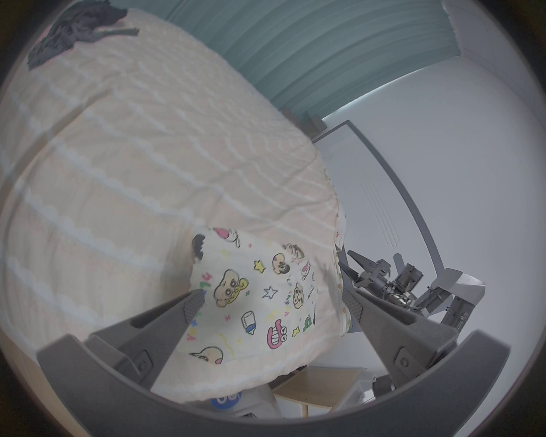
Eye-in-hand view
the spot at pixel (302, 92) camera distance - 116.8 centimeters
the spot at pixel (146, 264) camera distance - 13.7 centimeters
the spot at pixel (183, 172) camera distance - 22.3 centimeters
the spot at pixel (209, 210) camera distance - 23.8 centimeters
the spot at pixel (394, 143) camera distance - 73.4 centimeters
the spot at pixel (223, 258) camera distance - 17.3 centimeters
